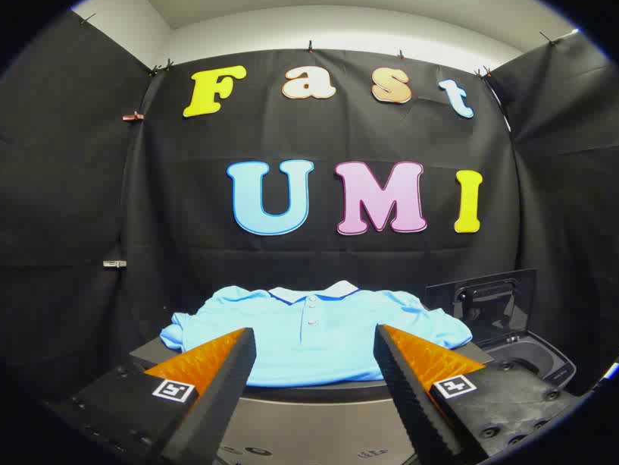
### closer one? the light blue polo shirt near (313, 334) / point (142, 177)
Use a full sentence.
Checking the light blue polo shirt near (313, 334) against point (142, 177), the one with less depth is the light blue polo shirt near (313, 334).

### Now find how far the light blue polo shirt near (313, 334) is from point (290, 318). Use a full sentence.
Measured point to point, point (290, 318) and the light blue polo shirt near (313, 334) are 2.5 in apart.

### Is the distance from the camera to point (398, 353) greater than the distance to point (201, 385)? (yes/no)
Yes.

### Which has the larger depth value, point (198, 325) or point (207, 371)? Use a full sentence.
Out of point (198, 325) and point (207, 371), the one further from the camera is point (198, 325).

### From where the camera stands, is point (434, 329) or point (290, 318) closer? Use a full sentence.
Comparing how far point (434, 329) and point (290, 318) are from the camera, the nearer is point (434, 329).

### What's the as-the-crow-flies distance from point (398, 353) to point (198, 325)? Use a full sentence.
In the real scene, point (398, 353) and point (198, 325) are separated by 10.6 in, point to point.

